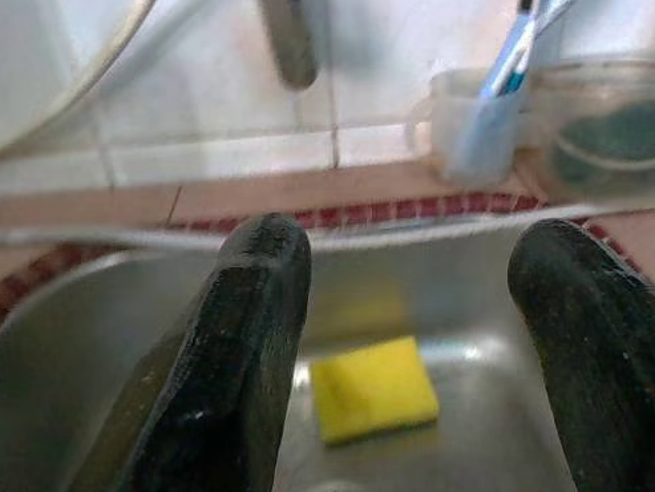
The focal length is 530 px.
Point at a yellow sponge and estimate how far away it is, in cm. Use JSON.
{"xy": [375, 387], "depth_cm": 42.5}
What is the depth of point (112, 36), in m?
0.364
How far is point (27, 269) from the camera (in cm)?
36.0
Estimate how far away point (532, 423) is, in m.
0.418
